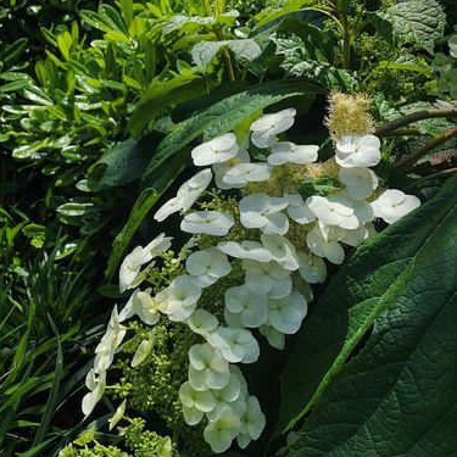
Operator: how about the hydrangea leaf at (x=226, y=116), is it farther than 300 millimeters from the camera
(yes/no)
Robot: yes
Operator: Depth of the spot at (x=445, y=436) from the viewer in millimetres?
Robot: 615
Operator: At what distance from the camera does the spot at (x=45, y=112) appear in millimetres?
Robot: 1078
Operator: What's the camera depth reading for the spot at (x=266, y=300) in millimetres?
Robot: 690
Operator: how far away is the spot at (x=413, y=414) from the camera in this shot
Use millimetres.
Robot: 623
Operator: Next, the distance between the hydrangea leaf at (x=226, y=116) and the spot at (x=413, y=414). Use millimetres.
Robot: 222
Operator: What distance separates the spot at (x=266, y=300) from the spot at (x=445, y=436) in millimetres?
Robot: 125
